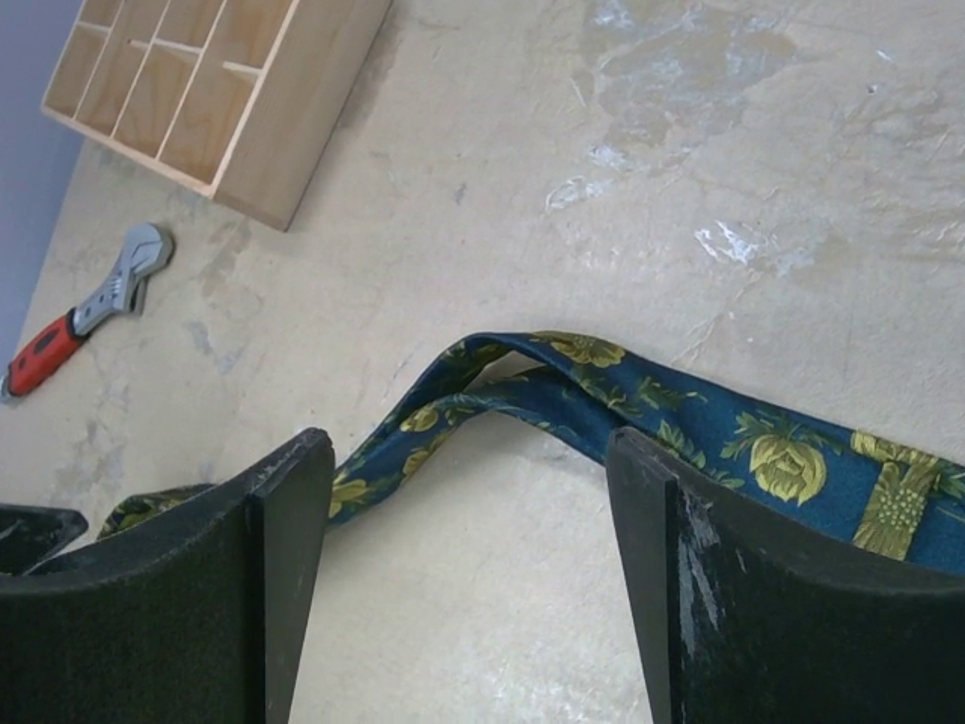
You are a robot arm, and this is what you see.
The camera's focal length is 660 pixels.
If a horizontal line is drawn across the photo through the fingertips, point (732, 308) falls above it.
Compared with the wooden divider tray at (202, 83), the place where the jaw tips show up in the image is lower.
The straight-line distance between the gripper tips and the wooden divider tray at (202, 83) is 367 mm.
